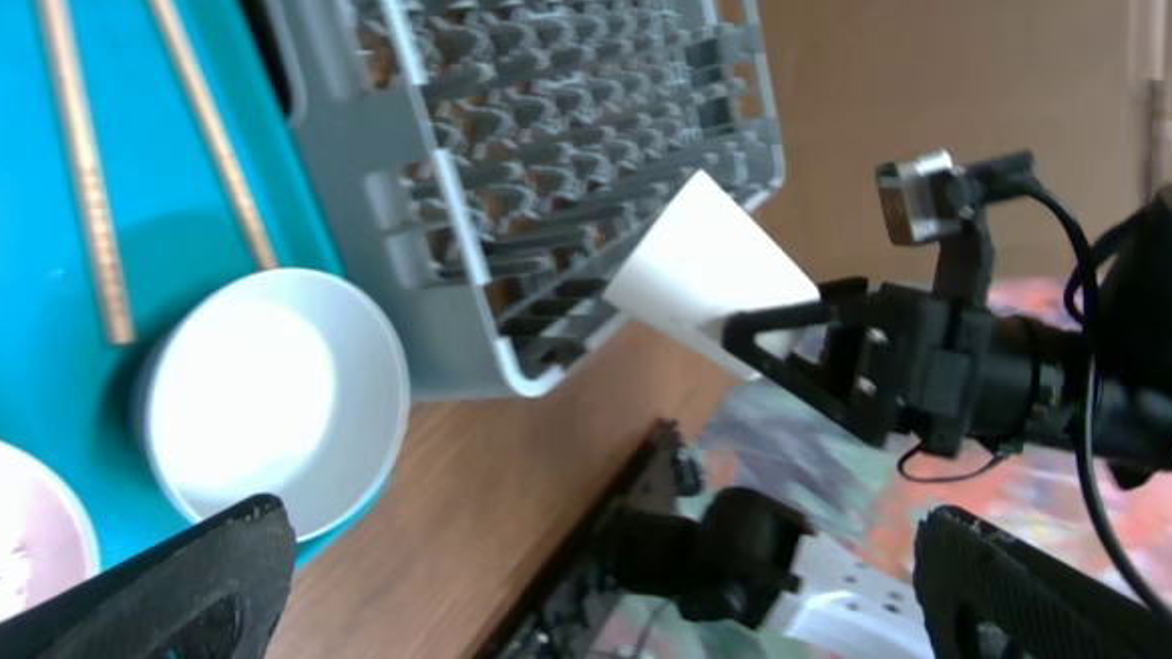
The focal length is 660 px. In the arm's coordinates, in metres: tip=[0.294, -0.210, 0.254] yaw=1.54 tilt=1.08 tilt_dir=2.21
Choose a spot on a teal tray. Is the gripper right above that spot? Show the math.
Teal tray: at (45, 374)
Where the gripper would land: (17, 432)
Gap right in the image ≈ 0.006 m
Gap up in the image ≈ 0.022 m
Image right, in the arm's axes = (cos(yaw), sin(yaw)) = (cos(1.54), sin(1.54)) = (0.031, 1.000)
Image up, in the arm's axes = (-sin(yaw), cos(yaw)) = (-1.000, 0.031)
Move = gap right * image right + gap up * image up = 0.006 * (0.031, 1.000) + 0.022 * (-1.000, 0.031) = (-0.022, 0.007) m
New position = tip + move = (0.294, -0.210) + (-0.022, 0.007) = (0.272, -0.203) m
Length of the move = sqrt((-0.022)^2 + 0.007^2) = 0.023 m
Lined up (within 0.02 m)? 0.023 >= 0.02, so no
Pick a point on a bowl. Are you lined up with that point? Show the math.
Bowl: at (272, 388)
Where the gripper would land: (17, 432)
Gap right in the image ≈ 0.096 m
Gap up in the image ≈ 0.017 m
Image right, in the arm's axes = (cos(yaw), sin(yaw)) = (cos(1.54), sin(1.54)) = (0.031, 1.000)
Image up, in the arm's axes = (-sin(yaw), cos(yaw)) = (-1.000, 0.031)
Move = gap right * image right + gap up * image up = 0.096 * (0.031, 1.000) + 0.017 * (-1.000, 0.031) = (-0.014, 0.097) m
New position = tip + move = (0.294, -0.210) + (-0.014, 0.097) = (0.280, -0.113) m
Length of the move = sqrt((-0.014)^2 + 0.097^2) = 0.098 m
Lined up (within 0.02 m)? 0.098 >= 0.02, so no
